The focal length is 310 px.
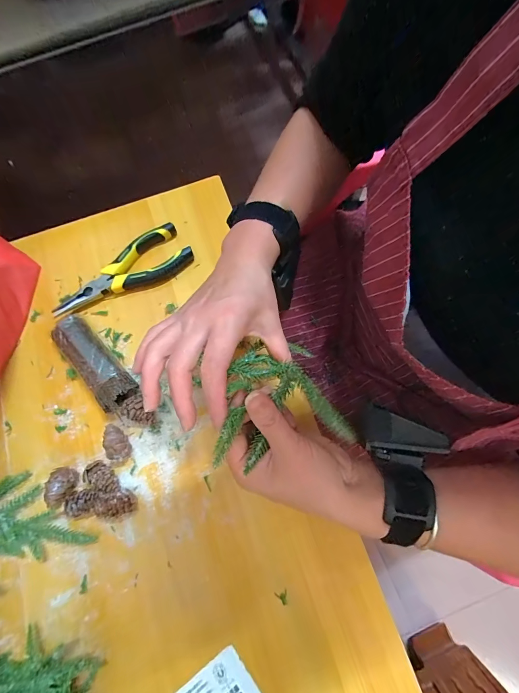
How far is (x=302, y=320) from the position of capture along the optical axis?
0.393 metres

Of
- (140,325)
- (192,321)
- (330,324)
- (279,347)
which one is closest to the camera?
(192,321)

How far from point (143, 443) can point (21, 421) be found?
5.21 inches

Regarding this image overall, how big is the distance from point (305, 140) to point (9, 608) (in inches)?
19.91

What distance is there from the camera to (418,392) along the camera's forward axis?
1.105 ft

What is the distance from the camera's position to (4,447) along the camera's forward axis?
1.025ft

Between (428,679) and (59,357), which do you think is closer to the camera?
(59,357)

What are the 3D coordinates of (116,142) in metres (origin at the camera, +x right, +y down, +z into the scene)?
(-0.256, -0.365, 0.559)

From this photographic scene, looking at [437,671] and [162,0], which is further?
[437,671]

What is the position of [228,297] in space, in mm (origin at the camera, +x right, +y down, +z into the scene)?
(-23, -36, 230)

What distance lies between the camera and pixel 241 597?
26.6 cm

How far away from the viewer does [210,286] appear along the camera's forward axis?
0.251 meters

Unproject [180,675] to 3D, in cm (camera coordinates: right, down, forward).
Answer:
(-6.4, 26.7, 25.4)

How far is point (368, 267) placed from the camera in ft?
0.878

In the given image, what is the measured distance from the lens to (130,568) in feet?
0.908

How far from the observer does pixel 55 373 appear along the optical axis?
0.330m

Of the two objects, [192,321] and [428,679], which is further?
[428,679]

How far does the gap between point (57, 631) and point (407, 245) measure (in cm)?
42.0

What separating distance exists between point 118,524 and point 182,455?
83 mm

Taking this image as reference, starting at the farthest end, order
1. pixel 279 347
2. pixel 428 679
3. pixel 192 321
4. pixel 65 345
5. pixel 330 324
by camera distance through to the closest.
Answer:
1. pixel 428 679
2. pixel 330 324
3. pixel 65 345
4. pixel 279 347
5. pixel 192 321

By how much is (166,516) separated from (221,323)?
19.3 centimetres

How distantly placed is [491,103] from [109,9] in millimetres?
500

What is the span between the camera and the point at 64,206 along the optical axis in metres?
0.634
